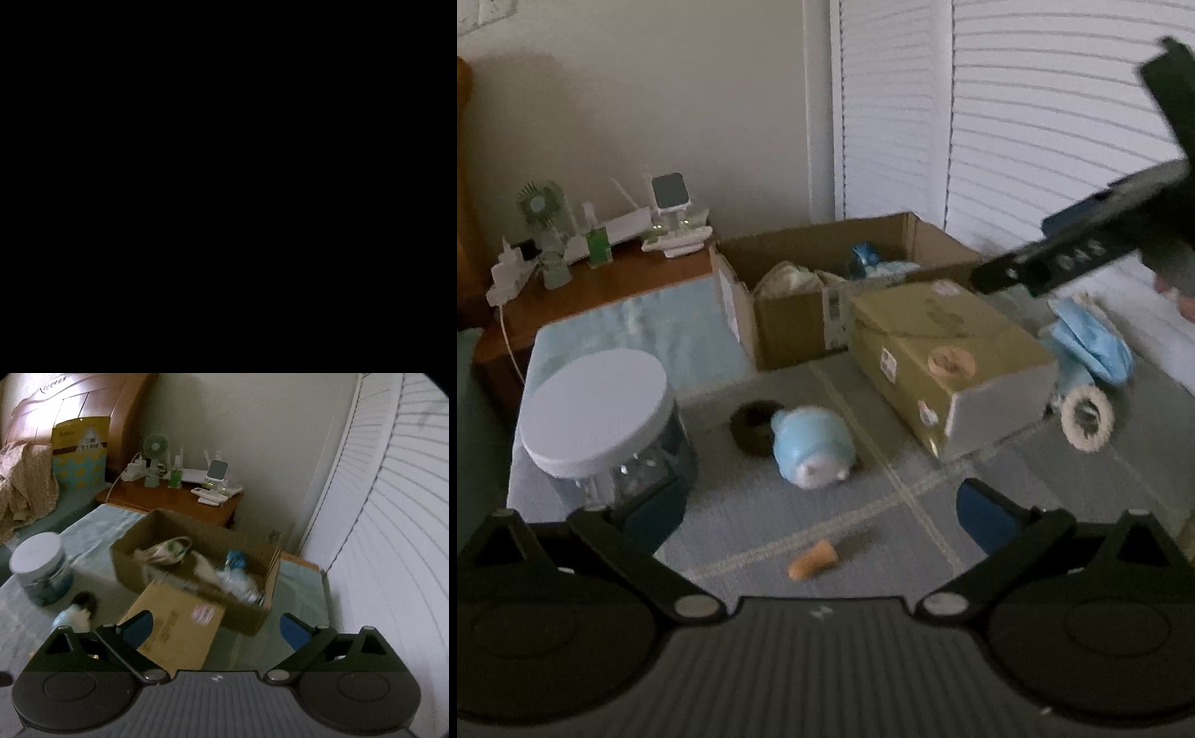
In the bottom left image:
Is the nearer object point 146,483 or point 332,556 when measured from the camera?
point 332,556

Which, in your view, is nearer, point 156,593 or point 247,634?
point 156,593

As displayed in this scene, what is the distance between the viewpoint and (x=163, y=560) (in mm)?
287

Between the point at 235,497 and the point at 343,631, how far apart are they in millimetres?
666

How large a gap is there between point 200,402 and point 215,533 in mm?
743

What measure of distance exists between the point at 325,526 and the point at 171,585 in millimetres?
605

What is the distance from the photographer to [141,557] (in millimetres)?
294

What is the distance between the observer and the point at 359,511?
13.38 inches

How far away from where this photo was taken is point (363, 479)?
40.1 centimetres

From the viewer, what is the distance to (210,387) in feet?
2.130

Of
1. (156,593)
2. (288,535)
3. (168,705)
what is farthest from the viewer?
(288,535)

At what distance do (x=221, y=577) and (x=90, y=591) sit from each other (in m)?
0.204

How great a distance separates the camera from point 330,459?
681mm

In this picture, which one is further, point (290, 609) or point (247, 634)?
point (290, 609)

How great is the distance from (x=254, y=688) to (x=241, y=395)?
94.8cm

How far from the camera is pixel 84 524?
1.313ft

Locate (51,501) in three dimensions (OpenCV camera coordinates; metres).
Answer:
(-0.611, -0.235, 0.564)

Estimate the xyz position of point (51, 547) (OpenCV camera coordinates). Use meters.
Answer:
(-0.239, -0.025, 0.232)

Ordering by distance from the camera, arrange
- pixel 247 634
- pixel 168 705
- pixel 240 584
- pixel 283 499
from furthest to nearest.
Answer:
pixel 283 499
pixel 240 584
pixel 247 634
pixel 168 705

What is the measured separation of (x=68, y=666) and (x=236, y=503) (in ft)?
2.576

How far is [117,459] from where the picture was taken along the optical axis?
2.399 ft

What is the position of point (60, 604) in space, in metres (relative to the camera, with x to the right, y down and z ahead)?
(-0.234, 0.059, 0.244)

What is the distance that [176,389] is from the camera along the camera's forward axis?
674mm
